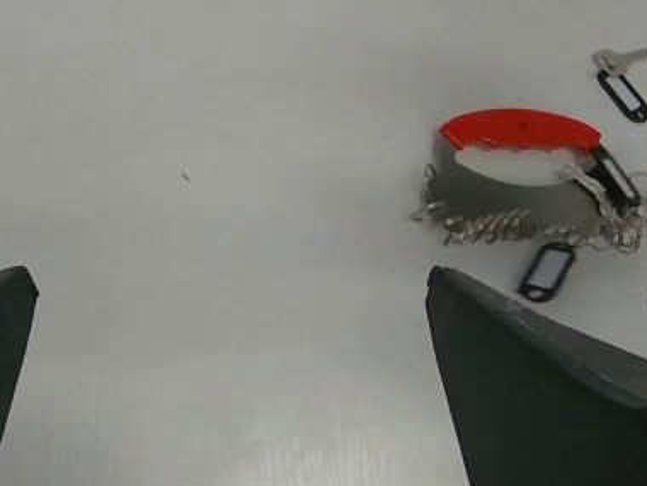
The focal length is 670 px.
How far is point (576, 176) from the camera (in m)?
0.449
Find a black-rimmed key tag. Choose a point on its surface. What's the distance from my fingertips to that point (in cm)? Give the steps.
Where the fingertips would meet: at (228, 278), depth ≈ 14.9 cm
Black-rimmed key tag: at (627, 98), depth ≈ 48.0 cm
Ahead = object depth - fingertip depth = 48.0 - 14.9 = 33.1 cm
Right of the fingertips ≈ 28.6 cm
Down from the fingertips ≈ -9.2 cm
Straight-line distance = √(ahead² + right² + down²) = √(33.1² + 28.6² + (-9.2)²) = 44.7 cm
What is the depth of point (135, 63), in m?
0.433
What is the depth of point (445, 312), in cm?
13.8
